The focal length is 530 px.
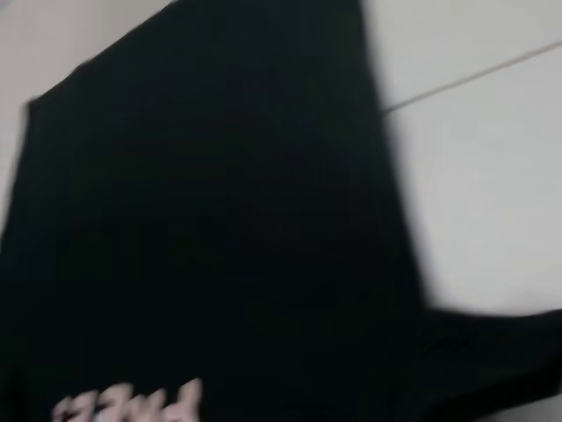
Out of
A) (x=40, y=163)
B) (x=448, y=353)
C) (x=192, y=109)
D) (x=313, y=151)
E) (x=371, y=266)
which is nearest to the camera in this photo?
(x=448, y=353)

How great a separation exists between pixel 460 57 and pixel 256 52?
0.208 meters

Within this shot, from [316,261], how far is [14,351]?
1.151 ft

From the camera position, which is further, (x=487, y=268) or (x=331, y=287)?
(x=331, y=287)

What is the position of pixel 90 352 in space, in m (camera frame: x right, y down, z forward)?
(-0.171, 0.121, 0.466)

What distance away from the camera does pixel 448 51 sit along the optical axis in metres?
0.377

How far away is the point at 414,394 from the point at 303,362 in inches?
2.95

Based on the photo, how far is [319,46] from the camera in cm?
45.9

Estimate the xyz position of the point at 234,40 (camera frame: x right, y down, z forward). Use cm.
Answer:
(-5.3, -17.3, 53.7)

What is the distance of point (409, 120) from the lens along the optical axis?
37.1cm

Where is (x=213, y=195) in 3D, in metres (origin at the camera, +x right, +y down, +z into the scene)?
(-0.062, -0.015, 0.456)

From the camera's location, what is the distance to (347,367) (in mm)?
320

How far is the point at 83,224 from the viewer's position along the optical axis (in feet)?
1.821

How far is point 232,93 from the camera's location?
50.3 centimetres

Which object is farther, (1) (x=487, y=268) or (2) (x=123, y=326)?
(2) (x=123, y=326)

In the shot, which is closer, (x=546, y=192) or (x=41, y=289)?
(x=546, y=192)

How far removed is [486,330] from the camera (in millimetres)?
284

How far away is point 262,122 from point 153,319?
189mm

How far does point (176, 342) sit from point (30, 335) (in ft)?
0.678

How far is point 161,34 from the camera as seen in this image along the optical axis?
0.630 m

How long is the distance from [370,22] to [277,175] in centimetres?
14.7

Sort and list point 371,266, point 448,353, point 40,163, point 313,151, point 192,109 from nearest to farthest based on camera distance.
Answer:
point 448,353, point 371,266, point 313,151, point 192,109, point 40,163

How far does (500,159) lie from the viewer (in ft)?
1.052
